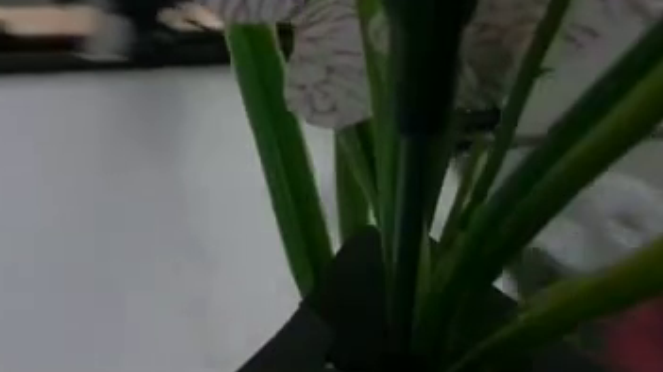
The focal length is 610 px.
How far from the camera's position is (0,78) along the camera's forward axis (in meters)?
0.808

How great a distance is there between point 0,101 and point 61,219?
240 mm

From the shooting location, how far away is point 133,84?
0.817 metres

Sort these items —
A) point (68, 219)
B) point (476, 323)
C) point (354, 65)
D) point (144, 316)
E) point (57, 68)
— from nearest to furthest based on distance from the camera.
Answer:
point (476, 323) < point (354, 65) < point (144, 316) < point (68, 219) < point (57, 68)

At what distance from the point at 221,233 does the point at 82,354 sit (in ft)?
0.574

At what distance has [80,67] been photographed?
832 mm

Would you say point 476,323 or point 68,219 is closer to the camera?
point 476,323

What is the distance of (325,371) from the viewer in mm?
61

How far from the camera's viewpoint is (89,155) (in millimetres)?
710

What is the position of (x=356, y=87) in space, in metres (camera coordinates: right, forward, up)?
(0.004, 0.100, 0.016)

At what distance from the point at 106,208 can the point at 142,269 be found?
0.096 meters

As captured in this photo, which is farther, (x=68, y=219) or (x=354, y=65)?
(x=68, y=219)

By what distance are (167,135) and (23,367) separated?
31.8 cm

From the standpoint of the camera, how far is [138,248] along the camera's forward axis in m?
0.618

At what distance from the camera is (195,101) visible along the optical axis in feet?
2.620

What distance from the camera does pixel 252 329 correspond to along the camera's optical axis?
55.9 cm

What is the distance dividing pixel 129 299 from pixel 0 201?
0.659ft

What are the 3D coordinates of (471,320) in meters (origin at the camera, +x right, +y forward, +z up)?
(0.016, 0.073, -0.016)

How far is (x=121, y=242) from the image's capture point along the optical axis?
0.621 metres

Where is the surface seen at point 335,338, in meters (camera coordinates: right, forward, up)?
(0.000, 0.067, -0.016)

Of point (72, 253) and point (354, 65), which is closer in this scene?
point (354, 65)

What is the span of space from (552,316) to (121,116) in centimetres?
76.0

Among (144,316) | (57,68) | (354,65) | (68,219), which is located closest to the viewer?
(354,65)
